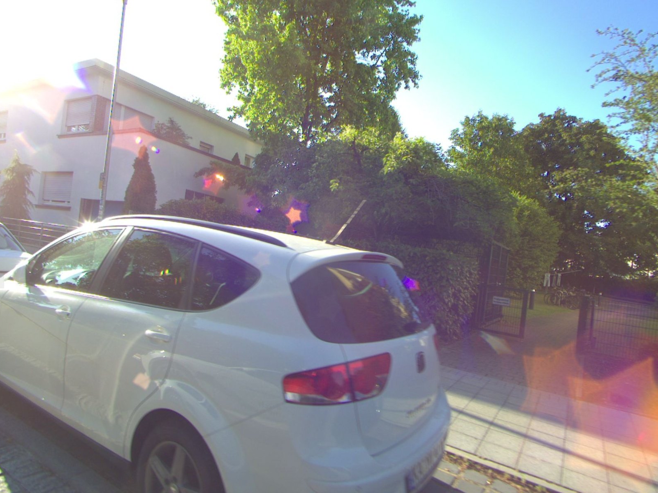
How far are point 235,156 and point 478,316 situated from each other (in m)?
15.0

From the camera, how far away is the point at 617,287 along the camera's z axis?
148 feet

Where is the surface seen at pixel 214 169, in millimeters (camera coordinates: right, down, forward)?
(-4723, -3052, 16798)

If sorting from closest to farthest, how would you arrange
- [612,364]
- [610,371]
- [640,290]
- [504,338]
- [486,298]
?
1. [610,371]
2. [612,364]
3. [504,338]
4. [486,298]
5. [640,290]

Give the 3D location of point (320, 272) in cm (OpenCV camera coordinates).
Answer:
(-4, 12, 188)

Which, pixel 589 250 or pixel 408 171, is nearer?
pixel 408 171

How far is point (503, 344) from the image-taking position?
26.0ft

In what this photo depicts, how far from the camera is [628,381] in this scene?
601 cm

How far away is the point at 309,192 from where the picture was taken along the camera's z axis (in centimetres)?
778

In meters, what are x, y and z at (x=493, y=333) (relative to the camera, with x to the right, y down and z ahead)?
(3.70, 1.89, 9.03)

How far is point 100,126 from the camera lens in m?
17.1

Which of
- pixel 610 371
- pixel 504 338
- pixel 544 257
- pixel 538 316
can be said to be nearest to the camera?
pixel 610 371

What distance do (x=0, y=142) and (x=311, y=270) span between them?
86.8 ft

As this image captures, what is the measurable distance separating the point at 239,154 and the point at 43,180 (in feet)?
31.5

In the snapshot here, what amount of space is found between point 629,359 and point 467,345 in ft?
10.4

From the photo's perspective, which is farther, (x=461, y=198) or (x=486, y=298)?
(x=486, y=298)

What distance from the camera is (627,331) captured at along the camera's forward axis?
1280 cm

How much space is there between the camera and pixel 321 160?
8556mm

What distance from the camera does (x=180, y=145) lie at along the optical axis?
16.7 m

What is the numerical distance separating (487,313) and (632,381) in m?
3.74

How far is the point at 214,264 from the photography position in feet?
7.17

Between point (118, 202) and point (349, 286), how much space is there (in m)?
16.4

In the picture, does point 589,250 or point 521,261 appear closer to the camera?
point 521,261
